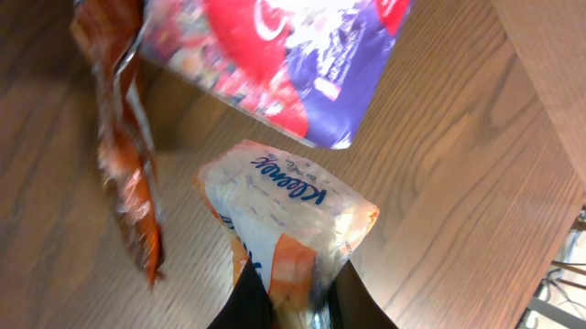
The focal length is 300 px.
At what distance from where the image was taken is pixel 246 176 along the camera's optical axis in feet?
0.293

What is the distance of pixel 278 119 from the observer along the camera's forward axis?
0.477ft

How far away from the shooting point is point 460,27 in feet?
0.879

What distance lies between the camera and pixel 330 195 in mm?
80

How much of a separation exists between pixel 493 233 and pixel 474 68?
0.182 m

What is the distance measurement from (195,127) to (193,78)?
0.059 metres

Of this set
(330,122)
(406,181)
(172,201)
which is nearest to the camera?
(330,122)

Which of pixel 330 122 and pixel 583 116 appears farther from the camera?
pixel 583 116

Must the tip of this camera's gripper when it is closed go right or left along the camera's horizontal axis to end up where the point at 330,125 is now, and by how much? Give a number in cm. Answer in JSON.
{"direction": "right", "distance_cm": 2.2}

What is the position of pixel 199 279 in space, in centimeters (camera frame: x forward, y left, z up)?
(19.7, 6.1, -7.7)

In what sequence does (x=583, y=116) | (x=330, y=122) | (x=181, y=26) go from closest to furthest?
(x=181, y=26) → (x=330, y=122) → (x=583, y=116)

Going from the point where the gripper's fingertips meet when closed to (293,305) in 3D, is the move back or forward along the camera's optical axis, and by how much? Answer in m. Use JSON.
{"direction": "back", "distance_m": 0.028}

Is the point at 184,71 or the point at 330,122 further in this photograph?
the point at 330,122

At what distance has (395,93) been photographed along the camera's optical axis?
24.6 centimetres

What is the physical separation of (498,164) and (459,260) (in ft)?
0.365

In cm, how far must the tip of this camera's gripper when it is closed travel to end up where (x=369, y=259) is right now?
18.3

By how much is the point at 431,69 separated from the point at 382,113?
6.6 centimetres

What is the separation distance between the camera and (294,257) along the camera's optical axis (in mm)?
68

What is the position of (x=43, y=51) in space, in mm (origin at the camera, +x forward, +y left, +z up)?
(149, 125, 57)

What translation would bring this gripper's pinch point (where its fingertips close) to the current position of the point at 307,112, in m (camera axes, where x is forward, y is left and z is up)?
(0.054, -0.009, 0.060)

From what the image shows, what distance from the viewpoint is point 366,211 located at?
7.9 centimetres

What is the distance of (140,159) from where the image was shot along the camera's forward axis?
168mm

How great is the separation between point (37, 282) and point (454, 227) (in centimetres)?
33.5

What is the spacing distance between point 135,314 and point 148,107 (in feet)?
0.422

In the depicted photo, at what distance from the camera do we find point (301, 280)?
0.067 metres

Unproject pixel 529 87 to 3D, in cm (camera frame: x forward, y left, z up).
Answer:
(32.3, -26.3, 8.4)

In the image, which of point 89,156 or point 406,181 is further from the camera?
point 406,181
